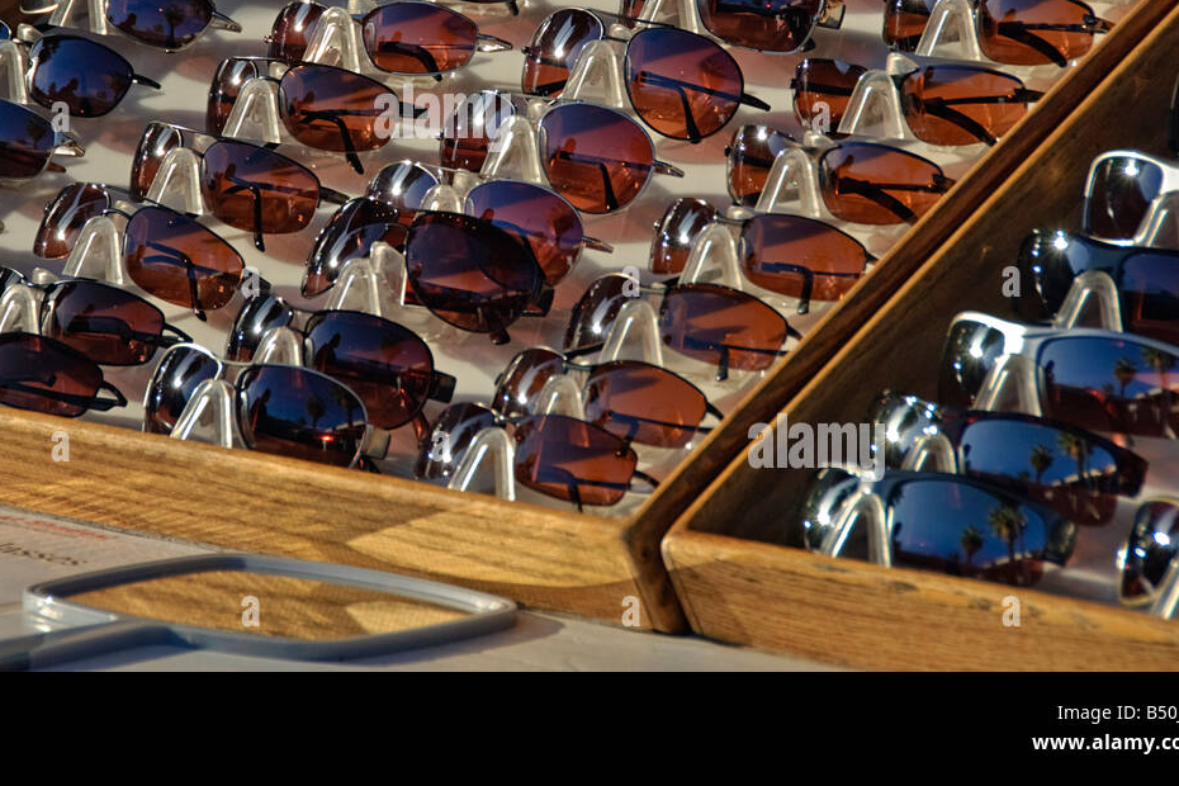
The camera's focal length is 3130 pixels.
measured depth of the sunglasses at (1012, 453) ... 5ft
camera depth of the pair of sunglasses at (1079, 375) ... 5ft
